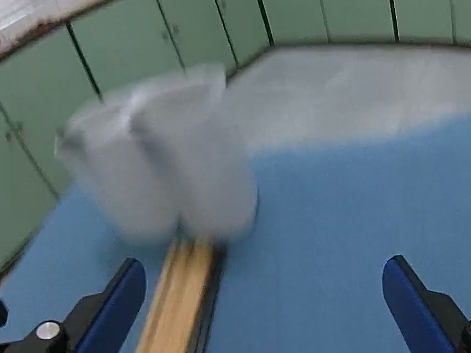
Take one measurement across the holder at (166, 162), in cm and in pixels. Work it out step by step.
Real span ≈ 6.9 cm
Edge pixels: (154, 169), (242, 145)
Span in pixels = √((242 - 154)² + (169 - 145)²) = 91 px
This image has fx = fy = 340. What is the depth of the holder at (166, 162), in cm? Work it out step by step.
Distance from the camera = focal length · real span / span in pixels = 340 · 6.9 / 91 = 25.8 cm
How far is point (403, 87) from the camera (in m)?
1.464
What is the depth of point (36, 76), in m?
1.138
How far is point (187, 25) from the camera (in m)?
1.731
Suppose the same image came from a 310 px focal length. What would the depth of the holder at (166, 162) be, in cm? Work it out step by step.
Distance from the camera = focal length · real span / span in pixels = 310 · 6.9 / 91 = 23.5 cm
